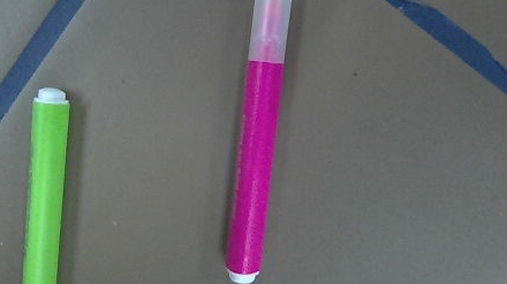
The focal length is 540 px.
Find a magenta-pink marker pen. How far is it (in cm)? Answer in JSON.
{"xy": [257, 159], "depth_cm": 22.3}
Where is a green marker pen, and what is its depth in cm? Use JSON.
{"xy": [45, 235], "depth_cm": 23.9}
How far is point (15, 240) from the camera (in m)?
0.254
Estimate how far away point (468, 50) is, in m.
0.223
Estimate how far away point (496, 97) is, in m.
0.224
